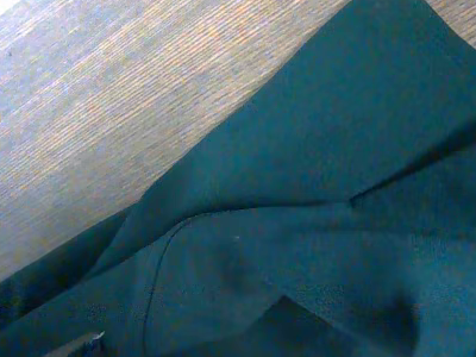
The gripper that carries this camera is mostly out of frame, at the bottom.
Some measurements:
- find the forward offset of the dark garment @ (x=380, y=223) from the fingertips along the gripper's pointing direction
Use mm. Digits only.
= 75
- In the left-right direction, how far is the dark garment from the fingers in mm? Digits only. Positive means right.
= +37
